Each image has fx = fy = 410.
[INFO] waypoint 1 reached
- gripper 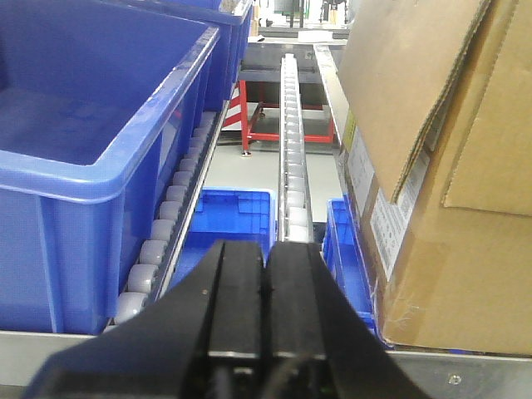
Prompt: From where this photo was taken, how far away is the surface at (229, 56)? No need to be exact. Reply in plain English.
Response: Somewhere near 26 inches.

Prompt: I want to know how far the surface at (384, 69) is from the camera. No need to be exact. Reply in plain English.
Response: Its depth is about 13 inches.

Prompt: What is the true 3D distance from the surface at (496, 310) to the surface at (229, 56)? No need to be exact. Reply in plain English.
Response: approx 21 inches

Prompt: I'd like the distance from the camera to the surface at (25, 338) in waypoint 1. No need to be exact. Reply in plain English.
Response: I'd say 12 inches.

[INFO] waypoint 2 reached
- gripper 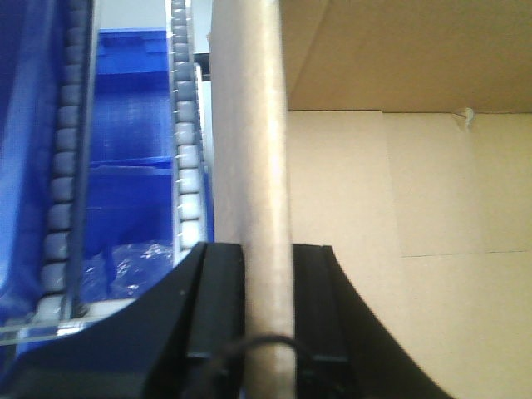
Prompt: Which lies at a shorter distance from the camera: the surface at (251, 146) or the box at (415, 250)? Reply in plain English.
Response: The surface at (251, 146) is nearer the lens.

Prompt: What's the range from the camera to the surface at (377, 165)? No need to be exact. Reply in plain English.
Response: The depth is 14 inches.

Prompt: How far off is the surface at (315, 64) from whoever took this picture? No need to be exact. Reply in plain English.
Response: Close to 11 inches.

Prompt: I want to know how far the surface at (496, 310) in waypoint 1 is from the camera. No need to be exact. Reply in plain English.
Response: Roughly 12 inches.

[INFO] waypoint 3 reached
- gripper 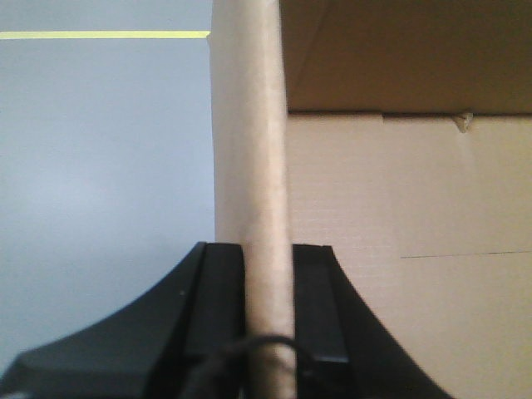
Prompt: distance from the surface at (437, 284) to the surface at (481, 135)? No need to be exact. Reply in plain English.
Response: 6 inches or so.

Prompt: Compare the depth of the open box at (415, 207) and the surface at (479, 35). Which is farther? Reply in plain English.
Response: The open box at (415, 207), it's more distant.

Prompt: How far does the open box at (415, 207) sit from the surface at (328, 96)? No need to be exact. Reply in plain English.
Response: The distance is about 4 inches.

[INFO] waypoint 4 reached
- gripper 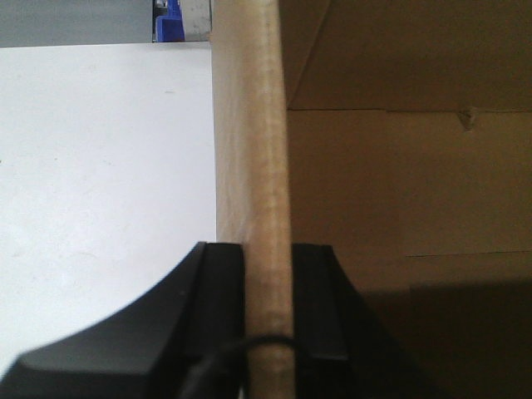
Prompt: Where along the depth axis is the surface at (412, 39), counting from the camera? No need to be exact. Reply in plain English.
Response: The surface at (412, 39) sits about 11 inches away.

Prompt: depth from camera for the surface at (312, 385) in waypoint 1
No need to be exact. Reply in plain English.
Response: The surface at (312, 385) in waypoint 1 sits about 3 inches away.

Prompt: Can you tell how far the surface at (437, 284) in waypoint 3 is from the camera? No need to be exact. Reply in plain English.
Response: The surface at (437, 284) in waypoint 3 sits about 12 inches away.

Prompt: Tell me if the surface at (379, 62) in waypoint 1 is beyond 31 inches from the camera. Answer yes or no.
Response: No.

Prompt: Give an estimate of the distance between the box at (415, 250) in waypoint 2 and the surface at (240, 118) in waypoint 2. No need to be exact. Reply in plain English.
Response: Estimated: 10 inches.

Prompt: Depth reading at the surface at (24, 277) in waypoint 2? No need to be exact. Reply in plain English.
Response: Roughly 14 inches.

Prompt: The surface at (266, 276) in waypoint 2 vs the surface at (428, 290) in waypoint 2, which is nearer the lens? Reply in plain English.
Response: The surface at (266, 276) in waypoint 2.

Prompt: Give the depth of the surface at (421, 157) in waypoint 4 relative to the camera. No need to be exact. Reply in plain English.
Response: Looks like 15 inches.

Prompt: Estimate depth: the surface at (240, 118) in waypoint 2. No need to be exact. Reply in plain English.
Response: Close to 5 inches.

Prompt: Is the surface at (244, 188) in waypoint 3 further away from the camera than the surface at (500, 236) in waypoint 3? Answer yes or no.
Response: No.

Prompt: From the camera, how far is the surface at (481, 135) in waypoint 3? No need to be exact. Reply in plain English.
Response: Roughly 14 inches.

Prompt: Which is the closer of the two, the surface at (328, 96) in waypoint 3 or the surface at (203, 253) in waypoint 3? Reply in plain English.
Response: The surface at (203, 253) in waypoint 3 is the nearer one.

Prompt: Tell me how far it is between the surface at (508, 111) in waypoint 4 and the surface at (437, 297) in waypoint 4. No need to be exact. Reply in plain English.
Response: It comes to 8 inches.

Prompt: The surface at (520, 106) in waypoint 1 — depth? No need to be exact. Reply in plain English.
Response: About 8 inches.

